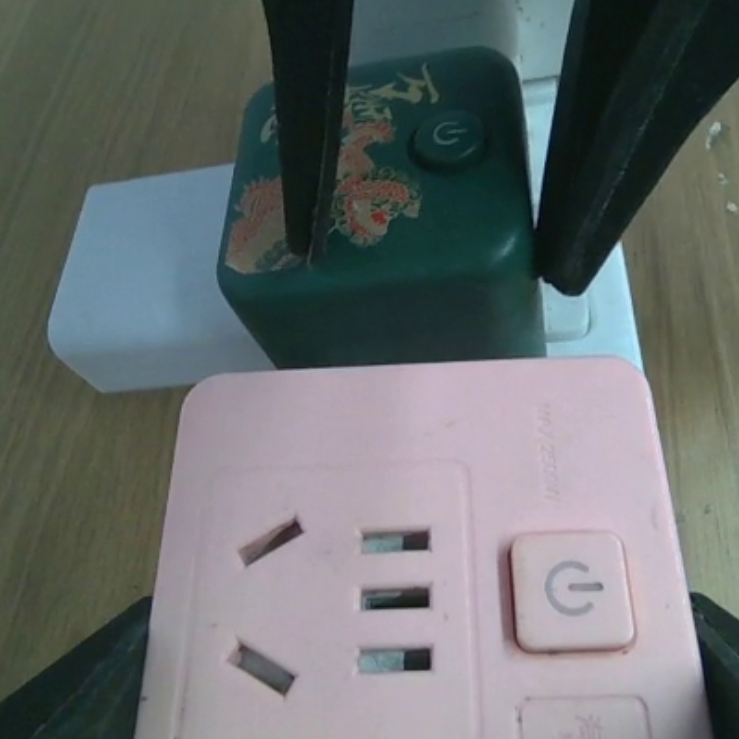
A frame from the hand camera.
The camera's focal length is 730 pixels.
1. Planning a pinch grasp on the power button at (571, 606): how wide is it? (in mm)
12 mm.
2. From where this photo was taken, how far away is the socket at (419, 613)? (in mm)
77 mm.
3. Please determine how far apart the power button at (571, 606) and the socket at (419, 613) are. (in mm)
16 mm.
